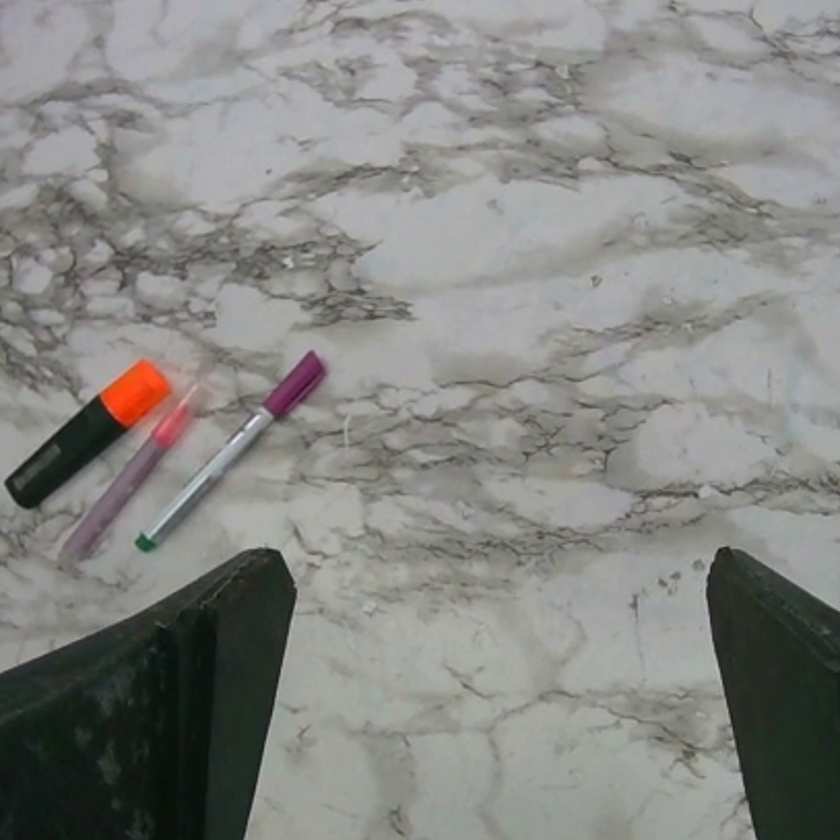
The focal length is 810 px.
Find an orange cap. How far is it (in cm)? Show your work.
Location: (128, 399)
Edges: (110, 414), (160, 371)
Size in the image = √((160 - 110)² + (414 - 371)²) = 66 px
True size ≈ 3.6 cm
Distance from the camera = focal length × true size / size in the image = 810 × 3.6 / 66 = 44.2 cm
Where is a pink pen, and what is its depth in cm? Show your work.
Location: (77, 547)
Edges: (66, 562), (199, 389)
Size in the image = √((199 - 66)² + (562 - 389)²) = 218 px
True size ≈ 11.8 cm
Distance from the camera = focal length × true size / size in the image = 810 × 11.8 / 218 = 43.8 cm
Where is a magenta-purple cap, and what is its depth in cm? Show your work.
Location: (302, 378)
Edges: (271, 413), (319, 360)
Size in the image = √((319 - 271)² + (413 - 360)²) = 72 px
True size ≈ 4.0 cm
Distance from the camera = focal length × true size / size in the image = 810 × 4.0 / 72 = 45.0 cm
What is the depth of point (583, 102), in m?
0.489
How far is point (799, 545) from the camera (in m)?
0.387
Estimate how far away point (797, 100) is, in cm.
46.6
